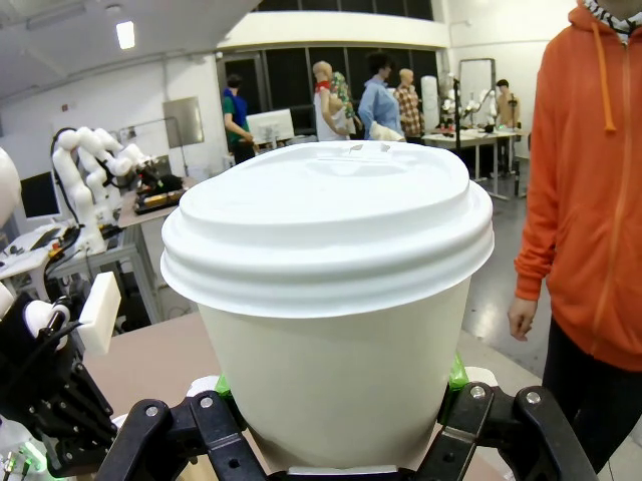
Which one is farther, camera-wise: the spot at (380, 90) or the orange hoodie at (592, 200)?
The spot at (380, 90)
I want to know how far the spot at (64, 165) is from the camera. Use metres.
Approx. 1.631 metres
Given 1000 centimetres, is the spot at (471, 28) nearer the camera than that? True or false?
True
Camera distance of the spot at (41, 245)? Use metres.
Approx. 1.982 metres
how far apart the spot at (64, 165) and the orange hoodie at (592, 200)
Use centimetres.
Approx. 222.1 centimetres
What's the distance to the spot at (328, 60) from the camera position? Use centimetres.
Approx. 627.4 centimetres
